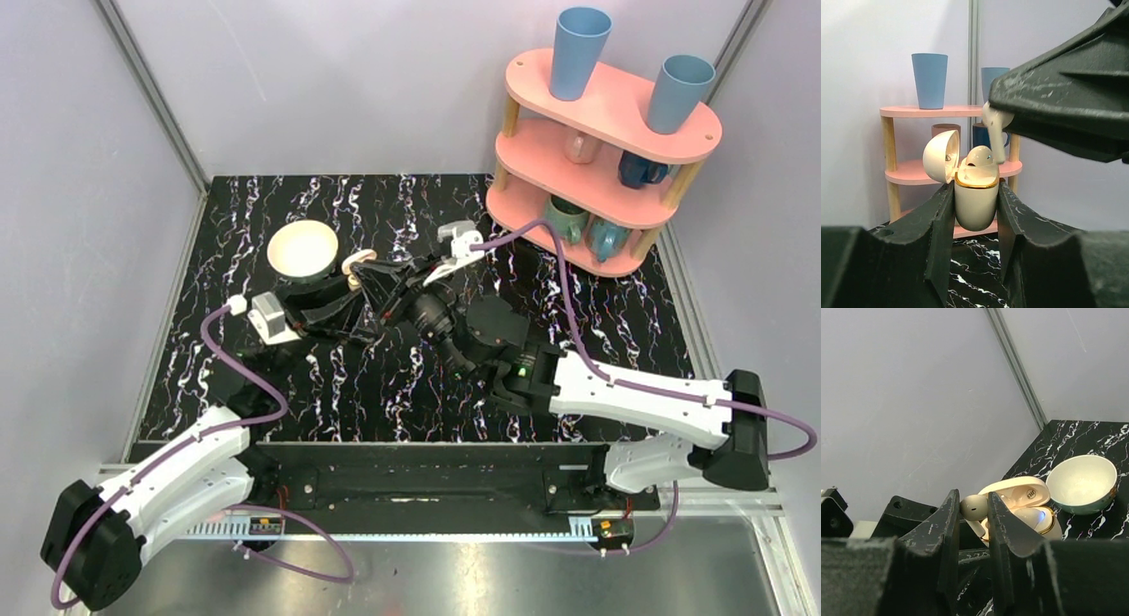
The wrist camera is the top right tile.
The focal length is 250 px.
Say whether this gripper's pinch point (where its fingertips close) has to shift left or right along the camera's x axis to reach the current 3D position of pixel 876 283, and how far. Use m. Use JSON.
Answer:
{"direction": "left", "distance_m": 0.017}

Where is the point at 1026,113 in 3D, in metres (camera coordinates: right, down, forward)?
(0.023, -0.018, 0.110)

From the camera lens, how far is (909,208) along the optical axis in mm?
850

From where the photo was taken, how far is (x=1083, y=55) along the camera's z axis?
0.119m

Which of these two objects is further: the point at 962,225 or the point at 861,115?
the point at 861,115

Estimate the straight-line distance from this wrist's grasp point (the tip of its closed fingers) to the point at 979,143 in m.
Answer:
0.591

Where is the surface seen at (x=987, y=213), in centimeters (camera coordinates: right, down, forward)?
(0.6, 2.9, 12.2)

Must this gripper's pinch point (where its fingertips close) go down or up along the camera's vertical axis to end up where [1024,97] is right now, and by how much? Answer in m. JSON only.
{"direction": "up", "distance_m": 0.045}

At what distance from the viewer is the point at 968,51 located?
950mm

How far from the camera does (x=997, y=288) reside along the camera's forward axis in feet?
1.753

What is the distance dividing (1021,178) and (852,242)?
36.13 inches

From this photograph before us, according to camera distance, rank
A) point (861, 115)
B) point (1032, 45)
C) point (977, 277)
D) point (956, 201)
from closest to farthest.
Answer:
point (956, 201)
point (977, 277)
point (861, 115)
point (1032, 45)

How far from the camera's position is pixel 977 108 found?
68.8 cm

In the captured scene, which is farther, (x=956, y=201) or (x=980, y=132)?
(x=980, y=132)

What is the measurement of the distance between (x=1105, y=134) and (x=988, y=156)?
57 mm

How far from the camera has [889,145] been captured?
25.62 inches

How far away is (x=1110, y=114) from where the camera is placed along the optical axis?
0.102m

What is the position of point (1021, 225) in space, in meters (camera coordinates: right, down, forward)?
(0.015, 0.024, 0.082)

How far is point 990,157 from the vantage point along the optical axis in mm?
131

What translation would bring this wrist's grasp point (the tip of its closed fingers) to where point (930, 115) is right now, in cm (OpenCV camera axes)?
(-10.5, -11.2, 44.3)

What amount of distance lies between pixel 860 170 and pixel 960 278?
0.392m

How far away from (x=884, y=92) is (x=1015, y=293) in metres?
0.723

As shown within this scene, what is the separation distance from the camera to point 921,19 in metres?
0.763

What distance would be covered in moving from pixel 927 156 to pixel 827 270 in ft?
0.299

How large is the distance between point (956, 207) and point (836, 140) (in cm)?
60.8

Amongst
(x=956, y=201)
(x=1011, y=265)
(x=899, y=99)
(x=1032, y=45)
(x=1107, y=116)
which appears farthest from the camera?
(x=1032, y=45)
